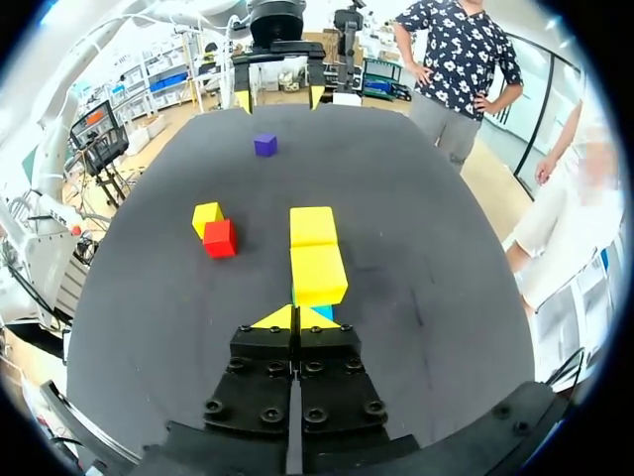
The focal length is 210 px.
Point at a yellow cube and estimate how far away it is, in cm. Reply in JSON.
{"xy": [320, 283], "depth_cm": 11.3}
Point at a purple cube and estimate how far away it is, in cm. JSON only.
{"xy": [264, 141], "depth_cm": 33.4}
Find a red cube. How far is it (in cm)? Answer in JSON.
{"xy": [219, 240], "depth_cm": 20.6}
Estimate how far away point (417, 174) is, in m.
0.33
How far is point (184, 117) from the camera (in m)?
2.52
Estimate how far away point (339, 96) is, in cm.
200.5
